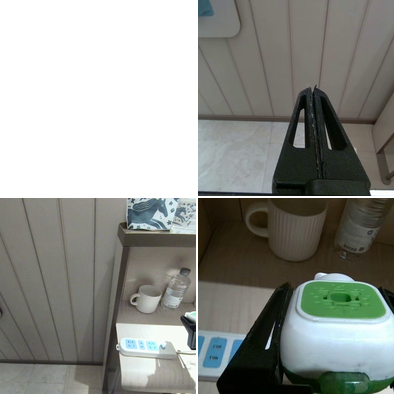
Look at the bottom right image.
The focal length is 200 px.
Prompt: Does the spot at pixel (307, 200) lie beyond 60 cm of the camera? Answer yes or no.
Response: No

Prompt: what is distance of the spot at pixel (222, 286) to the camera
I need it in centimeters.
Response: Maybe 33.2 cm.

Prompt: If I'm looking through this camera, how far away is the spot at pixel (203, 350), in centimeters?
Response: Estimated at 23.4 cm.

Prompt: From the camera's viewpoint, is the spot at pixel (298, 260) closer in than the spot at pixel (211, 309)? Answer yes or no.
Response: No

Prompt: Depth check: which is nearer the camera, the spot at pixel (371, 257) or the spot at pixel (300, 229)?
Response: The spot at pixel (300, 229), by the look of it.

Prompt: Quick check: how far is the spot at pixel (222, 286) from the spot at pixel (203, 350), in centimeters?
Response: About 12.6 cm.

